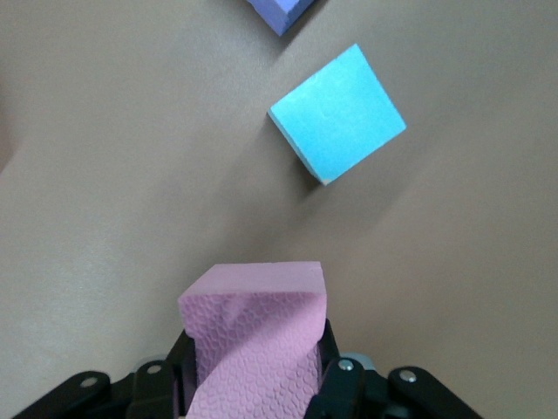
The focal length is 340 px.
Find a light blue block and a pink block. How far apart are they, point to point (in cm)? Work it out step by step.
Light blue block: pixel (340, 115), depth ≈ 20.1 cm
Pink block: pixel (255, 316), depth ≈ 13.5 cm
Difference across the image ≈ 10.9 cm
Depth difference = 20.1 - 13.5 = 6.6 cm
Distance = sqrt(difference across the image^2 + depth difference^2) = sqrt(10.9^2 + 6.6^2) = 12.7 cm
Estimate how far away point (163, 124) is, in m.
0.249
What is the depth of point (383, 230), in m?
0.282
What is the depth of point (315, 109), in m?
0.199
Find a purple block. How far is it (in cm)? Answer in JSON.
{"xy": [280, 13], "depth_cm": 19.3}
